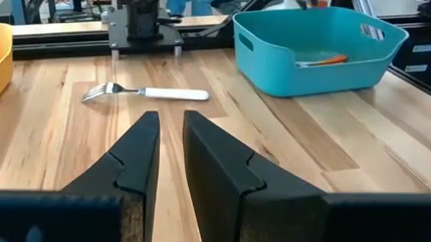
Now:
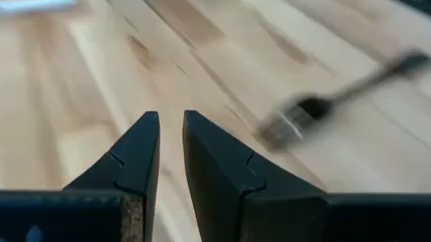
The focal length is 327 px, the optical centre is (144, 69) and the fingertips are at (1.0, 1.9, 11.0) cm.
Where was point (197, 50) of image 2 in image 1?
[326, 172]
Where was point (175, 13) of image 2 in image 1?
[302, 129]
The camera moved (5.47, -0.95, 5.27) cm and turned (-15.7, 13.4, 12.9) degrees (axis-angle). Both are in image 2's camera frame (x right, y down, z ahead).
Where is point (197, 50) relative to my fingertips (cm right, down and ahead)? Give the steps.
Same point in image 1: (326, 172)
Lens distortion: small
Corrected for the turn = (326, 172) rotated by (15.7, -13.4, -12.9) degrees = (239, 45)
Shift in x = 239 − 197 = 42 px
Pixels from centre = 239 − 144 = 95 px
Depth = (focal length × move right − pixels from centre × move ahead) ÷ shift = (327 × 5.47 − 95 × 5.27) ÷ 42 = (1788.69 − 500.65) ÷ 42 = 1288.04 ÷ 42 = 30.7 cm
Right of the camera = (x − centre x) × depth ÷ focal length = (197 − 144) × 30.7 ÷ 327 = 5.0 cm
Down from the camera = (y − centre y) × depth ÷ focal length = (50 − 69) × 30.7 ÷ 327 = -1.8 cm
From the fingertips = (right, down, depth) − fingertips = (5.0, -1.8, 30.7) − (1.0, 1.9, 11.0) = (4.0, -3.7, 19.7) cm
Between the fingers? no
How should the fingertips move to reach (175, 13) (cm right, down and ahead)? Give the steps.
Same point in image 1: (302, 129)
Lens distortion: small
Corrected for the turn = (302, 129) rotated by (15.7, -13.4, -12.9) degrees = (215, 12)
Shift in x = 215 − 175 = 40 px
Pixels from centre = 215 − 144 = 71 px
Depth = (focal length × move right − pixels from centre × move ahead) ÷ shift = (327 × 5.47 − 71 × 5.27) ÷ 40 = (1788.69 − 374.17) ÷ 40 = 1414.52 ÷ 40 = 35.4 cm
Right of the camera = (x − centre x) × depth ÷ focal length = (175 − 144) × 35.4 ÷ 327 = 3.4 cm
Down from the camera = (y − centre y) × depth ÷ focal length = (13 − 69) × 35.4 ÷ 327 = -6.1 cm
From the fingertips = (right, down, depth) − fingertips = (3.4, -6.1, 35.4) − (1.0, 1.9, 11.0) = (2.4, -8.0, 24.4) cm
Between the fingers? no
